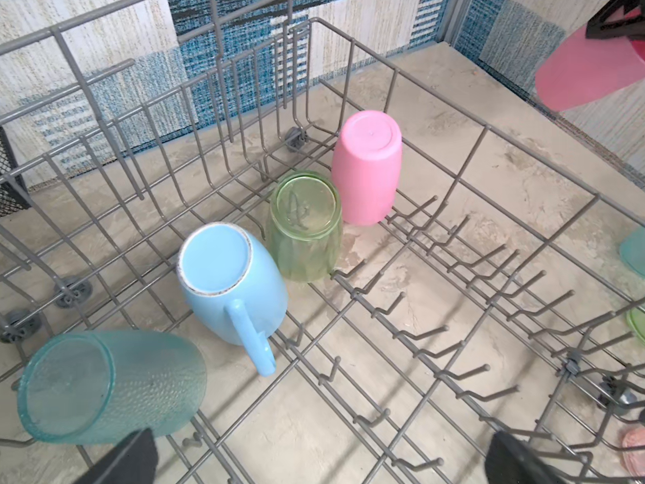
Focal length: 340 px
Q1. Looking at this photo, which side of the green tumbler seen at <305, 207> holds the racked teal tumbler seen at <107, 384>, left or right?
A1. Left.

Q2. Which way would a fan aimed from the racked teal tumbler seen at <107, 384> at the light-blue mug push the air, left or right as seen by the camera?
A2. Right.

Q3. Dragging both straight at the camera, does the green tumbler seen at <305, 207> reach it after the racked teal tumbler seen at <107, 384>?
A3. Yes.

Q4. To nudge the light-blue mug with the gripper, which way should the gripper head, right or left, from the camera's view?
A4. Left.

